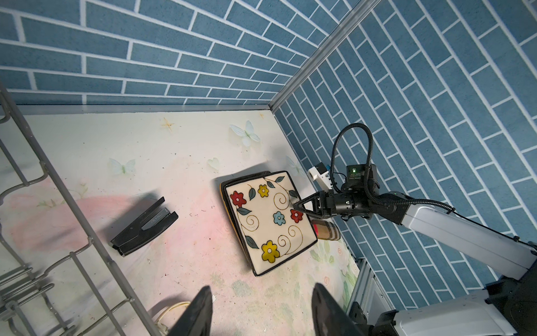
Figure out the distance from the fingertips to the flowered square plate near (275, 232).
Approximately 15.2in.
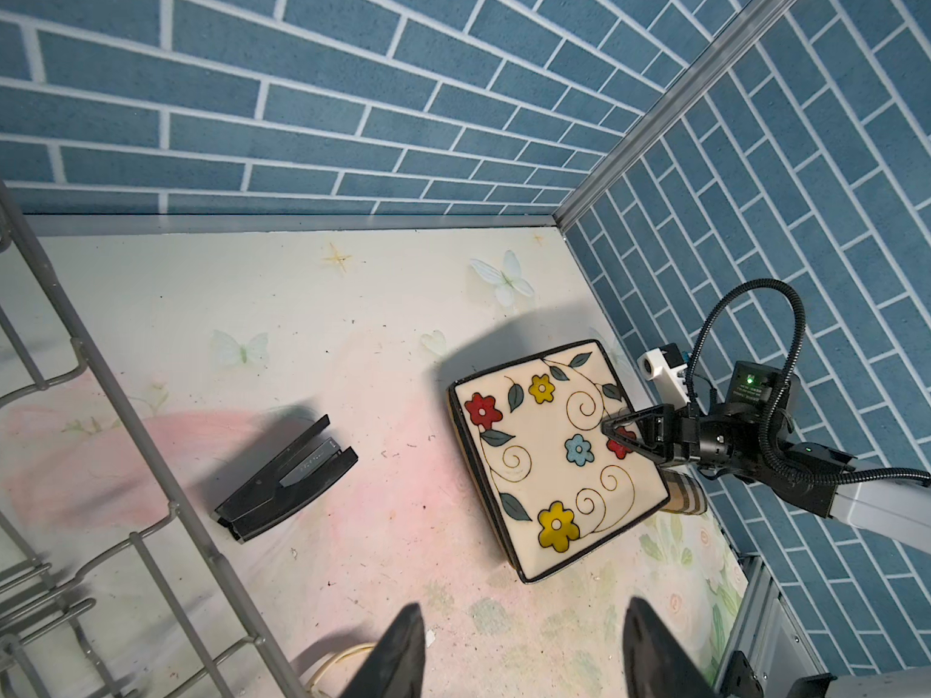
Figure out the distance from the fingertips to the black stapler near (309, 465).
Approximately 11.7in.
